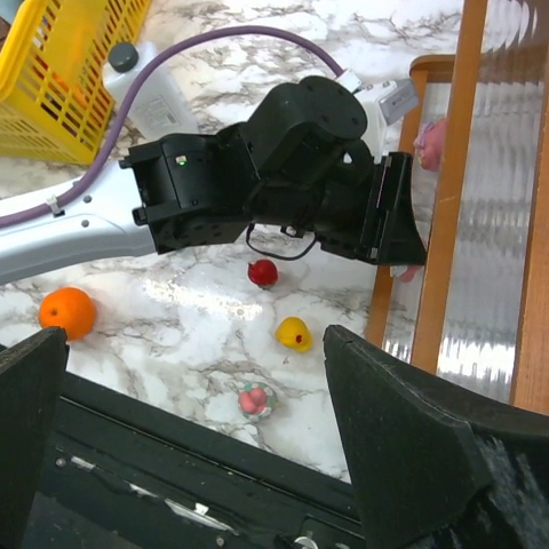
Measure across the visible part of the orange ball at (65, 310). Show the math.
Actual size ≈ 7.2 cm
Endpoints: (44, 300), (92, 323)
Apparent size = sqrt((92 - 44)^2 + (323 - 300)^2) = 53 px
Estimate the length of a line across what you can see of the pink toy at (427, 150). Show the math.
Actual size ≈ 5.1 cm
Endpoints: (424, 168), (433, 122)
Apparent size = sqrt((433 - 424)^2 + (168 - 122)^2) = 47 px
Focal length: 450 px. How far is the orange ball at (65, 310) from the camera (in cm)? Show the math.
Distance from the camera = focal length * actual size / apparent size = 450 * 7.2 / 53 = 61.1 cm
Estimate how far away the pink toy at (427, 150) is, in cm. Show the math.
Distance from the camera = focal length * actual size / apparent size = 450 * 5.1 / 47 = 48.8 cm
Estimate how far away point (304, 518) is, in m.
0.502
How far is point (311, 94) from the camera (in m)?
0.297
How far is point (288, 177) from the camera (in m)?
0.329
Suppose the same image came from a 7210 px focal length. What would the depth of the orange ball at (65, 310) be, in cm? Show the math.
Distance from the camera = focal length * actual size / apparent size = 7210 * 7.2 / 53 = 979.5 cm
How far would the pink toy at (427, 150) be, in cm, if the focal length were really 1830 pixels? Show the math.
Distance from the camera = focal length * actual size / apparent size = 1830 * 5.1 / 47 = 198.6 cm
